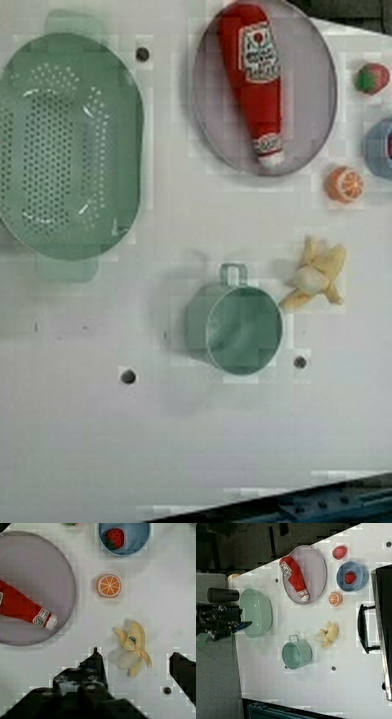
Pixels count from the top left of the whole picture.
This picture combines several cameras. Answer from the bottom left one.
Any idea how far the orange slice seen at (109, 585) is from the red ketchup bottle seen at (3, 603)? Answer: 22.6cm
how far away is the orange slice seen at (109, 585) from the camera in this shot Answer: 55.9cm
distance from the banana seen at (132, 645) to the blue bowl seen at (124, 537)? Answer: 24.0cm
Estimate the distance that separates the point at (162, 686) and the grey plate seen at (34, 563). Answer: 39.7cm
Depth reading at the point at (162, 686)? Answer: 56.1cm
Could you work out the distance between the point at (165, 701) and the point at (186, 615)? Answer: 19.4cm
